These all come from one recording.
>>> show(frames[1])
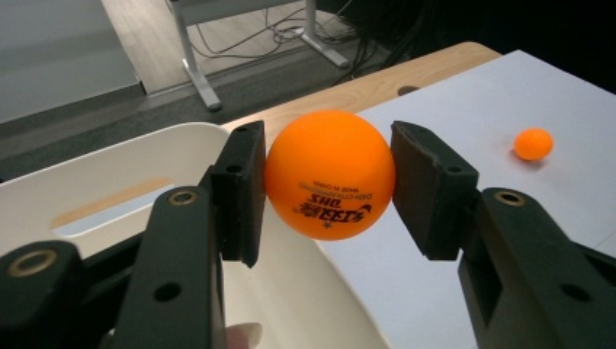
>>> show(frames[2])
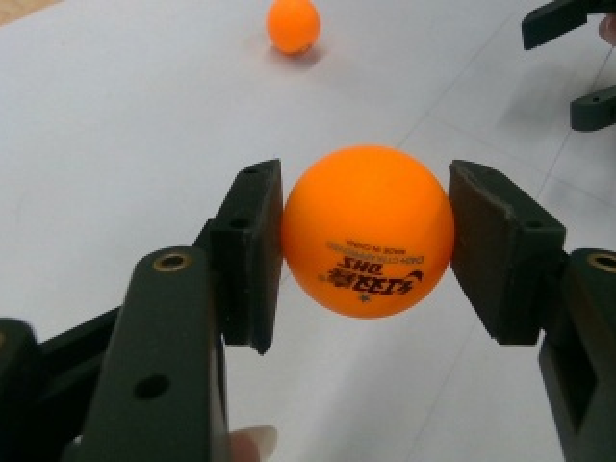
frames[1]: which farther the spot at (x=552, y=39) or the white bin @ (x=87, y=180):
spot at (x=552, y=39)
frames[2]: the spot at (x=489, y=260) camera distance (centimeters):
8.0
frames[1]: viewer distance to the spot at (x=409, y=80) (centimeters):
56.9
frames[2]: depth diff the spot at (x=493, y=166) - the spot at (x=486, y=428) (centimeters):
9.0
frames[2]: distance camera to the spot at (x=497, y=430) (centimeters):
17.8
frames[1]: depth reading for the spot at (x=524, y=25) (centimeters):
120.3
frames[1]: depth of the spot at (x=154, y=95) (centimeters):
169.4
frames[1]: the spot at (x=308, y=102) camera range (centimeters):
52.3
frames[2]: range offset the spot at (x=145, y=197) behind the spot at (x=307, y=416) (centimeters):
6.3
